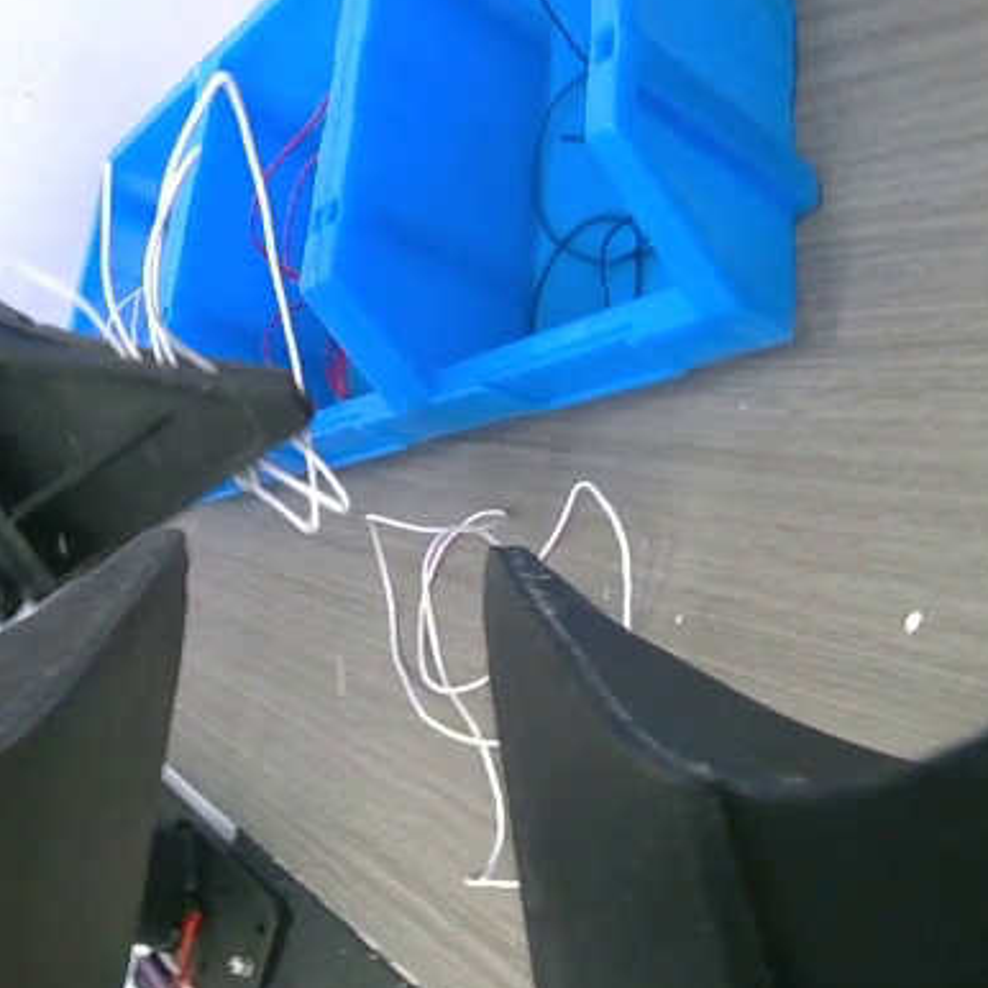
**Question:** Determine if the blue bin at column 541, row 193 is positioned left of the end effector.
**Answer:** no

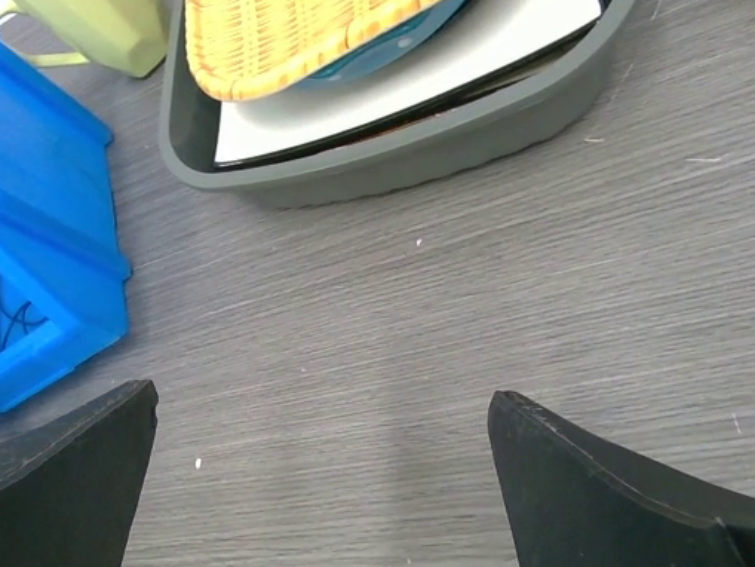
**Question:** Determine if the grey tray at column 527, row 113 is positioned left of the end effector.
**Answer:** no

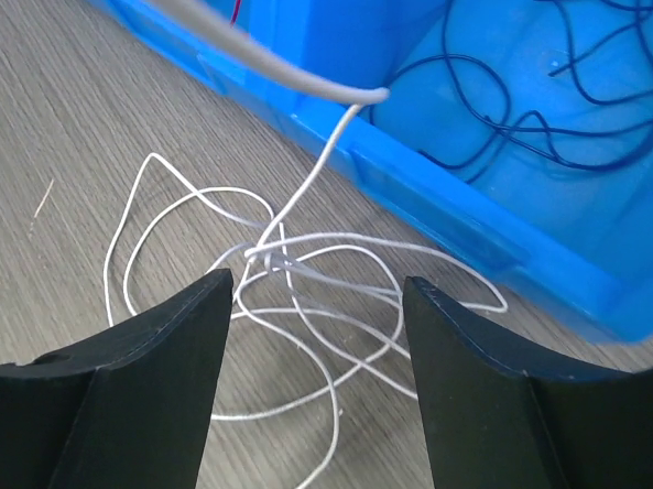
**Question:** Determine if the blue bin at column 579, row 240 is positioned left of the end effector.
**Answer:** no

